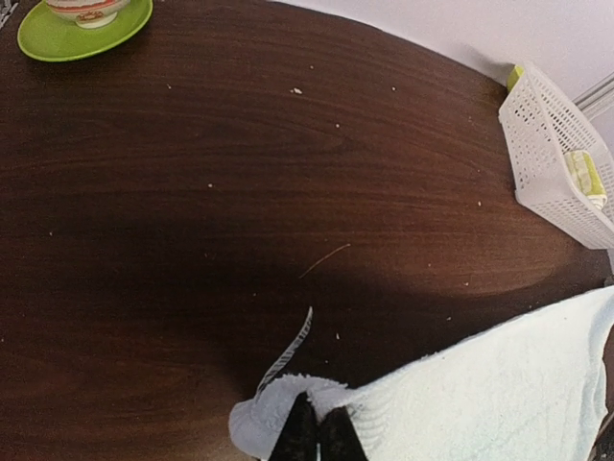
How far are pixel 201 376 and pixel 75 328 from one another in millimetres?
94

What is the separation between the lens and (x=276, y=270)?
0.789 feet

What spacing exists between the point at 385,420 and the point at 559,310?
12.59 inches

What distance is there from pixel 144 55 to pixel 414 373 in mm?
385

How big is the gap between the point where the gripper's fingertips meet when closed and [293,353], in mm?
136

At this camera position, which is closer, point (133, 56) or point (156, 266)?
point (156, 266)

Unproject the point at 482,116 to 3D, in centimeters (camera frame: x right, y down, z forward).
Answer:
(26.7, -19.7, 44.4)

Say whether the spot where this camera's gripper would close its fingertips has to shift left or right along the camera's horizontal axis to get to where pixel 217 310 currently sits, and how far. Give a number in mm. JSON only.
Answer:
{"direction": "left", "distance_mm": 69}

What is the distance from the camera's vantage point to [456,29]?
1.450 ft

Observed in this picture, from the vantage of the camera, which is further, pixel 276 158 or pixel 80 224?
pixel 276 158

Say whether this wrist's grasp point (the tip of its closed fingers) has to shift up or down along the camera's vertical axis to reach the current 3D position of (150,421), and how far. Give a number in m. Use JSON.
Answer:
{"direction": "down", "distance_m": 0.067}

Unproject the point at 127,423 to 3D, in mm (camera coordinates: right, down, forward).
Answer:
(-124, 121, 165)

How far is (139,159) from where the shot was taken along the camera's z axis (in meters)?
0.224

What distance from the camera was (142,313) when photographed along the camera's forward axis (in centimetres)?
19.4

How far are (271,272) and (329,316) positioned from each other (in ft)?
0.185

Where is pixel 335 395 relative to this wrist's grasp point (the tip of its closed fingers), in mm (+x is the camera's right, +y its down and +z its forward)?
(5, -9, -8)

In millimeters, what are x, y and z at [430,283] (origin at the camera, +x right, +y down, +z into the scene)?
(110, 42, 293)

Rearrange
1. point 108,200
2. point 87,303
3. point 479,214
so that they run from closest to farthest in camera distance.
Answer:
point 87,303
point 108,200
point 479,214

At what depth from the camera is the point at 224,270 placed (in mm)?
225

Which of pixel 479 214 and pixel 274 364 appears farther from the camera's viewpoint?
pixel 479 214

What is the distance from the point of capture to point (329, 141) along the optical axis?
30.0 centimetres

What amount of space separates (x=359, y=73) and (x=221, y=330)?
1.065 feet

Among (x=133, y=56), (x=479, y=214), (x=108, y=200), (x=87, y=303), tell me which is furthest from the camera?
(x=479, y=214)

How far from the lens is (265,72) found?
0.300 meters

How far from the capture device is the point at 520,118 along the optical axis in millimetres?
402

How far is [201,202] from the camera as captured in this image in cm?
23.4

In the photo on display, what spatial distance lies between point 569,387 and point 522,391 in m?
0.125
